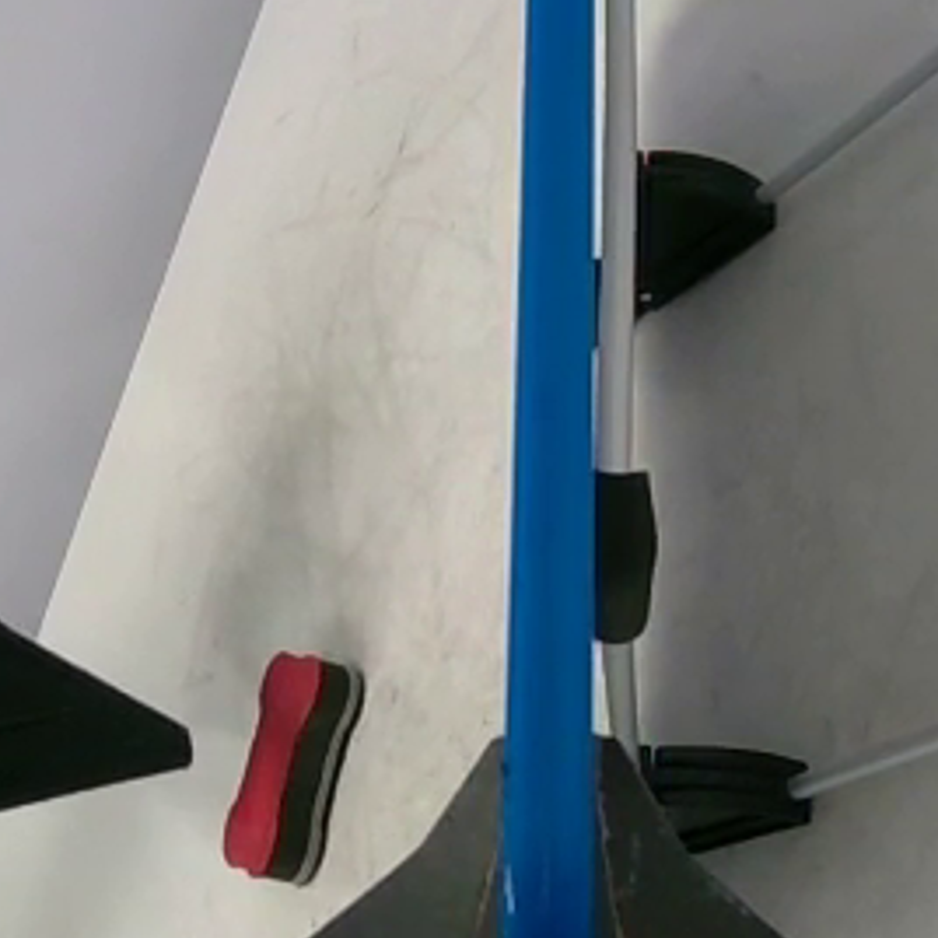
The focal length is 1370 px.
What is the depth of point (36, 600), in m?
0.817
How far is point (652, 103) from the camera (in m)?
0.395
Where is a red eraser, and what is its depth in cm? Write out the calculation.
Location: (316, 698)
Edges: (263, 878), (322, 658)
Size in the image = sqrt((322 - 263)^2 + (878 - 658)^2) = 228 px
Real size: about 7.1 cm
Depth = focal length * real size / size in the image = 1370 * 7.1 / 228 = 42.7 cm
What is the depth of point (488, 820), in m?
0.115
